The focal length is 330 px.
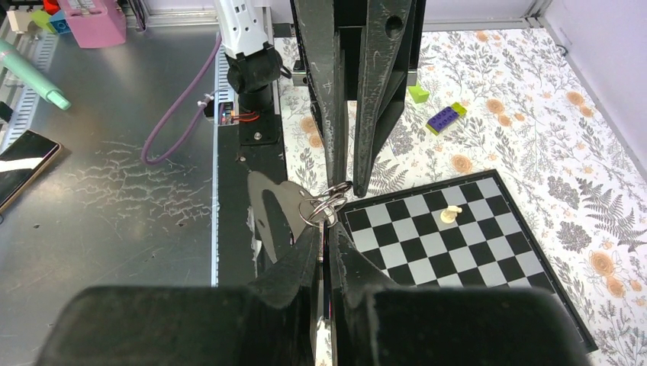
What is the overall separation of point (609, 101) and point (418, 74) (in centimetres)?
43.6

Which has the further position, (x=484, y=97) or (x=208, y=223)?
(x=484, y=97)

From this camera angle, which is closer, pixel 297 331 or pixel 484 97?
pixel 297 331

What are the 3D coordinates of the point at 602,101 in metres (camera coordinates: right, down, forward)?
(0.628, -0.194, 0.742)

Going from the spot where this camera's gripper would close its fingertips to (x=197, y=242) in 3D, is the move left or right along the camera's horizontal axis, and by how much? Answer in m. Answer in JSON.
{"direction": "left", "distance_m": 0.207}

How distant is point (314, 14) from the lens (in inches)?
5.96

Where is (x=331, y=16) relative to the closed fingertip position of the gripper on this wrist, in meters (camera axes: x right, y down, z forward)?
(0.003, -0.096, 0.001)

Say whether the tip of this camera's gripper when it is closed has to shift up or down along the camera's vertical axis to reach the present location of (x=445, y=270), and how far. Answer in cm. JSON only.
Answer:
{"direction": "down", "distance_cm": 11.3}

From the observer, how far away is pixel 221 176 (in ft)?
1.913

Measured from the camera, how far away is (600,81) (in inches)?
29.72

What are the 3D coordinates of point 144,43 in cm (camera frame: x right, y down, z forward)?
(-40.3, -31.7, 72.4)

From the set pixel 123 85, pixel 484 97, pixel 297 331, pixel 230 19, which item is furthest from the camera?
pixel 484 97

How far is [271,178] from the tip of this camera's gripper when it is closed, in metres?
0.451

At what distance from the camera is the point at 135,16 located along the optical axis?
0.755m

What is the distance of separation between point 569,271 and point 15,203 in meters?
0.928

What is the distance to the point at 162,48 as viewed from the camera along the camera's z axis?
721mm

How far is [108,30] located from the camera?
68.8 centimetres

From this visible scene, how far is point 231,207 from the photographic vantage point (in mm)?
559

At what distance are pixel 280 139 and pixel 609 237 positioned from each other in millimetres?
622

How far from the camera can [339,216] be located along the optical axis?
21.52 inches

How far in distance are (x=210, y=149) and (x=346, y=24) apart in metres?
0.491

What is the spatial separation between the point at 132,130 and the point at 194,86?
149 mm

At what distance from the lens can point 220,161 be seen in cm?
59.7

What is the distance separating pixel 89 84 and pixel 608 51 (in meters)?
1.116

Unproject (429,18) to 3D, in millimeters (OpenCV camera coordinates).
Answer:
(267, -439, 854)

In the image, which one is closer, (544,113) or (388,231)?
(388,231)

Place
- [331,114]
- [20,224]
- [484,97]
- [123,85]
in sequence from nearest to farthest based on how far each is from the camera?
[331,114]
[20,224]
[123,85]
[484,97]
